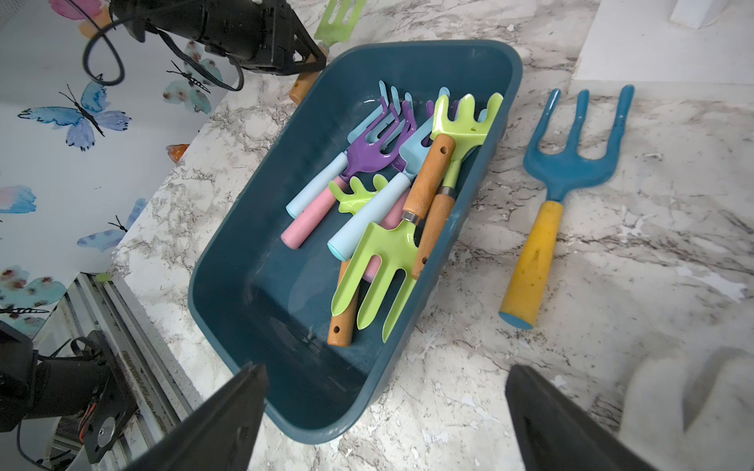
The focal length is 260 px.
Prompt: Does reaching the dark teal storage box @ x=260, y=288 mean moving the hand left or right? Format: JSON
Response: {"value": "left"}

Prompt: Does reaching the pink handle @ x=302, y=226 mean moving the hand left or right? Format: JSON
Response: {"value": "left"}

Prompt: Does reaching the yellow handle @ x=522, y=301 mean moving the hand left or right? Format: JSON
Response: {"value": "right"}

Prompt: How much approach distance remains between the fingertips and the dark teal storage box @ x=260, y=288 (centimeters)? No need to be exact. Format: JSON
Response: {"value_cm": 20}

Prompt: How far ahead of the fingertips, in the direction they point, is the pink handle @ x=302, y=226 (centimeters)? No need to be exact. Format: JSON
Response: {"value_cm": 22}

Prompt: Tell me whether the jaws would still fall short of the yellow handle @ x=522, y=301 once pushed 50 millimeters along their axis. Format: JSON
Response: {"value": true}

